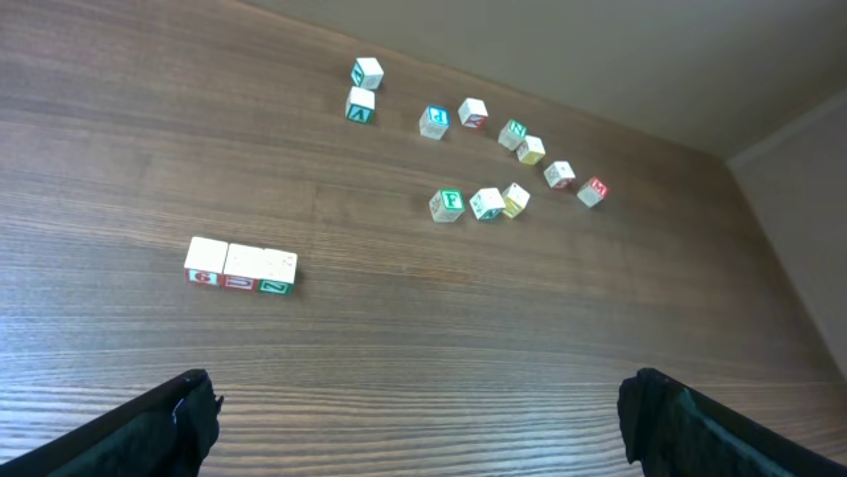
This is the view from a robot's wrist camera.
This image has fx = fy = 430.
> In the direction the gripper is pointing, how far off is the animal cube at (207,251) in cm? Round it.
~26 centimetres
> Tell me the along-axis distance from the gripper's tips to the red-lettered cube at (245,257). Use cm. Round it.
~26 centimetres
> Quick one: lateral offset from the jaws to the animal cube at (207,251) in cm? Round it.
left: 19 centimetres
> Relative to my gripper, is the red-lettered cube at (245,257) on the left or the right?
left
